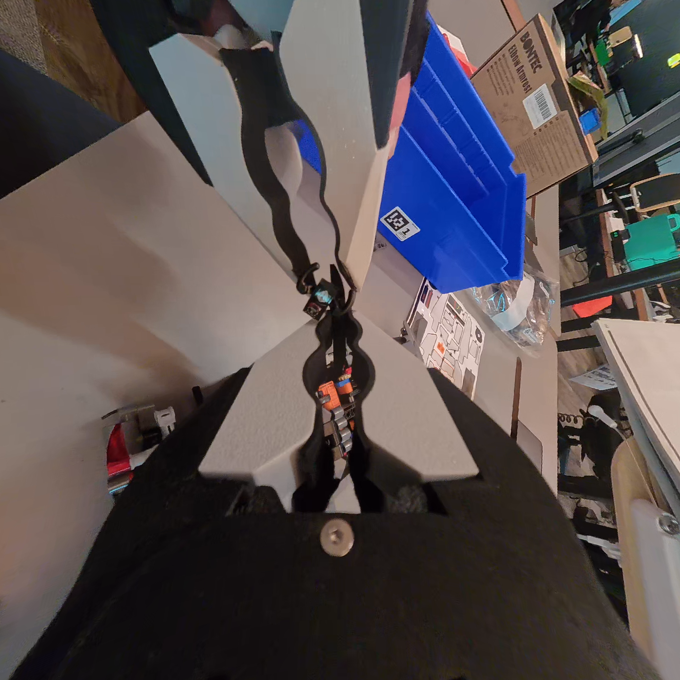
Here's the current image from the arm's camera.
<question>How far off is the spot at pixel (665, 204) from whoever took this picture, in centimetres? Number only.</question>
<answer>204.6</answer>
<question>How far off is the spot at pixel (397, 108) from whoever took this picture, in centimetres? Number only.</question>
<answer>9.3</answer>
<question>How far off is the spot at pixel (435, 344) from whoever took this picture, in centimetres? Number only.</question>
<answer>37.9</answer>
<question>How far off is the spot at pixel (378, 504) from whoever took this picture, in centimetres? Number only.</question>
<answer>25.2</answer>
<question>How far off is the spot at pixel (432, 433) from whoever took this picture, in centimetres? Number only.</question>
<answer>7.3</answer>
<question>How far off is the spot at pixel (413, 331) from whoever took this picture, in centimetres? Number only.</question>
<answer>35.6</answer>
